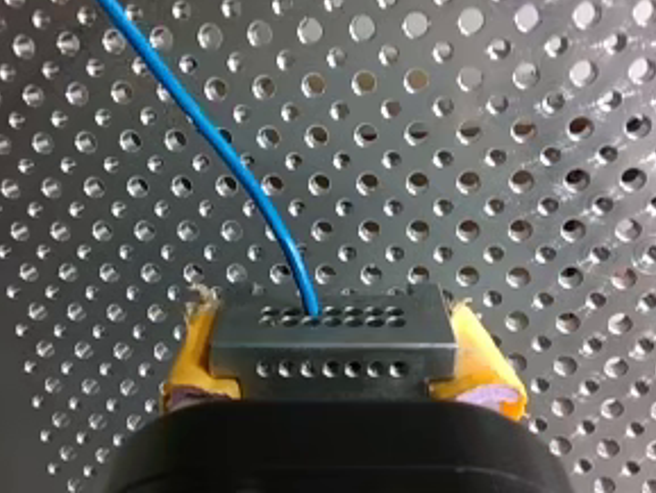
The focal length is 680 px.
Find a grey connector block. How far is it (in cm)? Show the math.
Location: (366, 351)
Endpoints: (211, 349), (454, 340)
Size in the image = √((454 - 211)² + (349 - 340)²) = 243 px
Actual size ≈ 4.2 cm
Depth = focal length × actual size / size in the image = 680 × 4.2 / 243 = 11.8 cm
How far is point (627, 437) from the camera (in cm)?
29.7
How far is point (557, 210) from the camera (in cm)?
26.9
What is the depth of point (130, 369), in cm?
32.8
